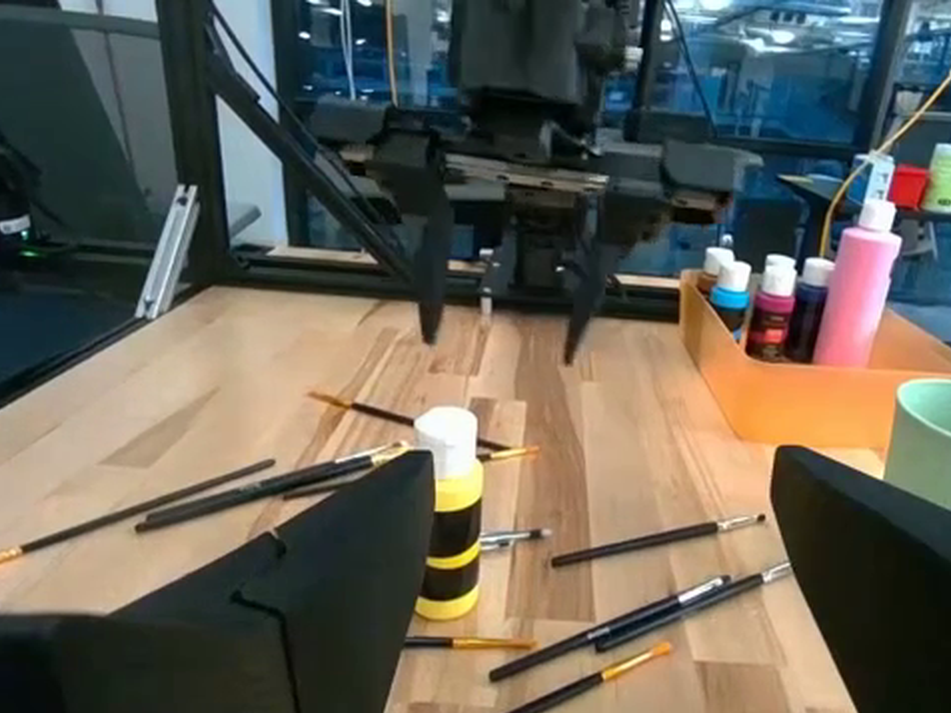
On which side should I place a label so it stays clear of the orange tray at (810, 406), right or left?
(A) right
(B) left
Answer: (B) left
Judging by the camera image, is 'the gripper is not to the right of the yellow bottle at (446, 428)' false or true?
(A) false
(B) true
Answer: (A) false
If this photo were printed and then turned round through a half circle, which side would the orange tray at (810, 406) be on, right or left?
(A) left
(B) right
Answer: (A) left
